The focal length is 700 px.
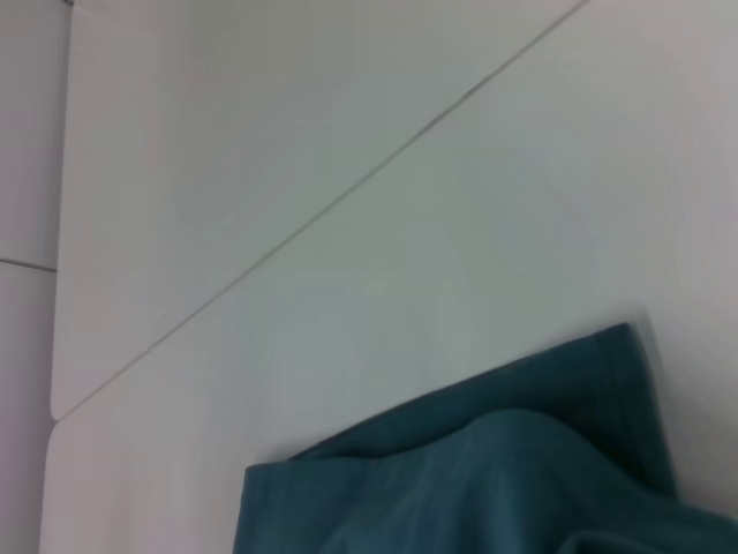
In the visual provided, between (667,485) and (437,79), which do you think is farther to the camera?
(437,79)

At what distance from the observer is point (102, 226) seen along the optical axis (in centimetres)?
71.6

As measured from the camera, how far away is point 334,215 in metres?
0.401

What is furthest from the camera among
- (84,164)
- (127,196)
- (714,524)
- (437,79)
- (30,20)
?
(30,20)

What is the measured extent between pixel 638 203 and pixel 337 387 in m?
0.183

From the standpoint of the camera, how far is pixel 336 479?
1.080ft

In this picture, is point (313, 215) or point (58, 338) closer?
point (313, 215)

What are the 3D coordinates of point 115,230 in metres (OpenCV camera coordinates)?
(-0.252, -0.048, 0.682)

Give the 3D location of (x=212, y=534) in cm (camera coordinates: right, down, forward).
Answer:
(-10.1, 15.8, 43.5)

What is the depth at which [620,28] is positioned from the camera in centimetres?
27.5

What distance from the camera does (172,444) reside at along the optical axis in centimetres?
50.2

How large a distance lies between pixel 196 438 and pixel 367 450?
0.193 m

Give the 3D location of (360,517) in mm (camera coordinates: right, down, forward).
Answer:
(-7, 100, 296)

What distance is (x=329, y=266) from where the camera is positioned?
0.396 meters

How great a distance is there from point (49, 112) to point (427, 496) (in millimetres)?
835

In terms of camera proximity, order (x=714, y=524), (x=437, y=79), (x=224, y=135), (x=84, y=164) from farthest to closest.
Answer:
1. (x=84, y=164)
2. (x=224, y=135)
3. (x=437, y=79)
4. (x=714, y=524)

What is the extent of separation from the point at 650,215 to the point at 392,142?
0.160 m

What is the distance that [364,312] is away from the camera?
363 mm

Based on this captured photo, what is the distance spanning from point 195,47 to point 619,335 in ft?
1.613

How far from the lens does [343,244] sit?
0.389 m

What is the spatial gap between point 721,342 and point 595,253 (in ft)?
0.188

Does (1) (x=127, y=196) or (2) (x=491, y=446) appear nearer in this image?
(2) (x=491, y=446)

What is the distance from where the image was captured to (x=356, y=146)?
39.7 cm
